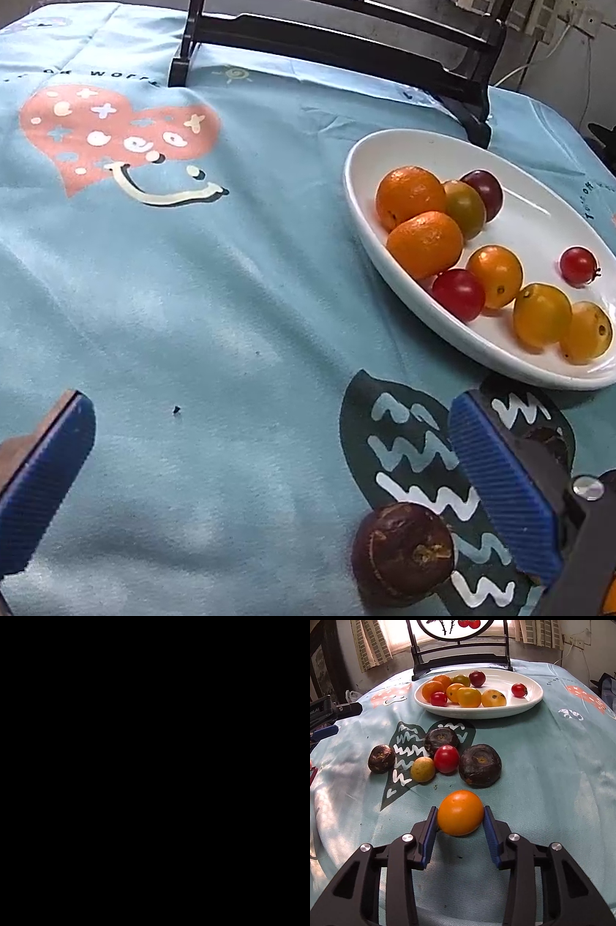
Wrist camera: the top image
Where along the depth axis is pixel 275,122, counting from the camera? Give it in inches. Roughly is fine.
The camera sees pixel 275,122 at a depth of 14 in.
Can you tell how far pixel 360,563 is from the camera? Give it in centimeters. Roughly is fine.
Pixel 360,563 appears at a camera distance of 15 cm.
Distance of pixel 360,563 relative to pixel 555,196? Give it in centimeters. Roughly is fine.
A string stretched from pixel 555,196 to pixel 360,563 would measure 36 cm.
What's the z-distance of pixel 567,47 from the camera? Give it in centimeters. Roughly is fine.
The estimated depth of pixel 567,47 from the camera is 99 cm.
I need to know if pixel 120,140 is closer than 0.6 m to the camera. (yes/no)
yes
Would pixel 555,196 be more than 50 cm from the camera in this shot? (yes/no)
no
